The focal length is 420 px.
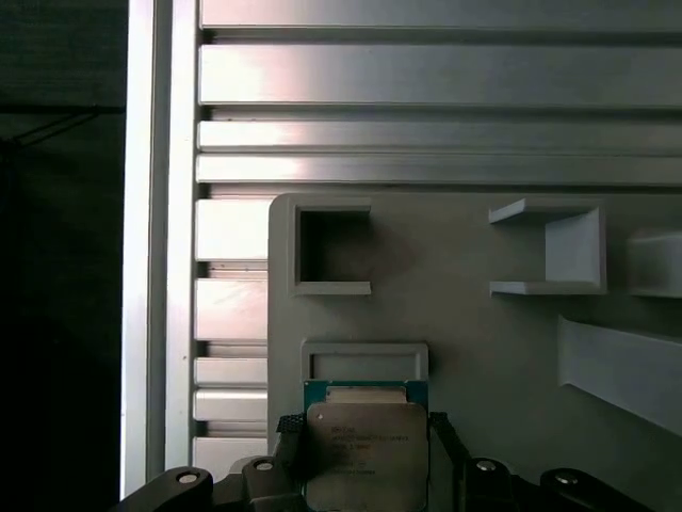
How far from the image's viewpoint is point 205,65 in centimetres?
21.6

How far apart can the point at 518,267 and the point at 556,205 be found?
4.6cm

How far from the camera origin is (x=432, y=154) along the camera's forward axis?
0.214 metres

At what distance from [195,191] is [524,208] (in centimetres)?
15.5

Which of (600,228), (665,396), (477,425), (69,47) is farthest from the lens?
(69,47)

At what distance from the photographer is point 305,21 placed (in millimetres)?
215

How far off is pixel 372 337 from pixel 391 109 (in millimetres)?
115

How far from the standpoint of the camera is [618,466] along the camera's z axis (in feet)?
0.663

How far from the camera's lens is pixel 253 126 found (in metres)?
0.216

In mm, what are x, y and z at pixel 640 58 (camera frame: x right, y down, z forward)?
(154, -103, 214)

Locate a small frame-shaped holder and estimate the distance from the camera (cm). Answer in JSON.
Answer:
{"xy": [364, 357], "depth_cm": 19.5}

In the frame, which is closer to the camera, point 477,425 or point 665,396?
point 665,396

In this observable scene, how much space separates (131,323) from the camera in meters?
0.212

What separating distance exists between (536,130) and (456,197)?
57 millimetres

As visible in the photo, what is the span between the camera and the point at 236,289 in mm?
213

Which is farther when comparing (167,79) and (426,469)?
(167,79)

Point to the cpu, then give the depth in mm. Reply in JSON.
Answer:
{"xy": [364, 453], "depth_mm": 147}

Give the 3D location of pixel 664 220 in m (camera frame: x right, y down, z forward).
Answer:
(0.160, -0.020, 0.206)

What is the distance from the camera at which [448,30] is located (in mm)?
215
